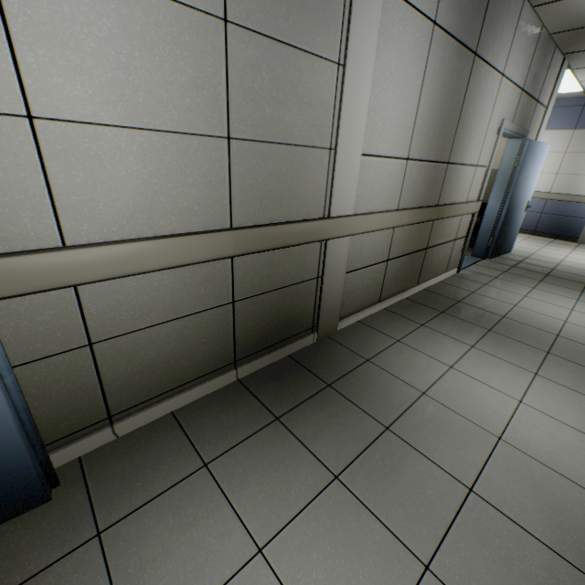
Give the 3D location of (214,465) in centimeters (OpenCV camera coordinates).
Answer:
(-42, 94, 159)

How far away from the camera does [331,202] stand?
2232 mm

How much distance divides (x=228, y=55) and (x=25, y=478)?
213 centimetres

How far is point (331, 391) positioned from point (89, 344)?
155cm

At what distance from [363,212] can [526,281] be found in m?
3.70

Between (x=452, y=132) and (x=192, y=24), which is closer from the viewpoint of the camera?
(x=192, y=24)

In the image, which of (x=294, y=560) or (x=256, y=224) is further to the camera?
(x=256, y=224)

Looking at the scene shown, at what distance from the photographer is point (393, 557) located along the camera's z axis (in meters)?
1.26

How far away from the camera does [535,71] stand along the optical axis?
4160 mm

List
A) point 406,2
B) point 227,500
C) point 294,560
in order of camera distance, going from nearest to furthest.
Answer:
point 294,560 → point 227,500 → point 406,2

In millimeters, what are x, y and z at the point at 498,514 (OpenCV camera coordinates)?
(1016, 1093, 1442)

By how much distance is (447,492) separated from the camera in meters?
1.53

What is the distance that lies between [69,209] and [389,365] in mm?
2363

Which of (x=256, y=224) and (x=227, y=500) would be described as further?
(x=256, y=224)

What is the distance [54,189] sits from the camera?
117 cm

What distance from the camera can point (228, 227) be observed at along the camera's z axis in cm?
175

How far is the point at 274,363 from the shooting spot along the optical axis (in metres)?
2.41

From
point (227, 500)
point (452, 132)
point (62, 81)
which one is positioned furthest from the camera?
point (452, 132)

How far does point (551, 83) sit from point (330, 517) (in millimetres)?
6985

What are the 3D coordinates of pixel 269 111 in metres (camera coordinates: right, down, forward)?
(-0.13, -1.03, 1.66)

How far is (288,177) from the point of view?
6.27ft

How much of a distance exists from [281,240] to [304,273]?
44cm

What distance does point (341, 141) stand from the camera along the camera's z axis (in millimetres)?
2082
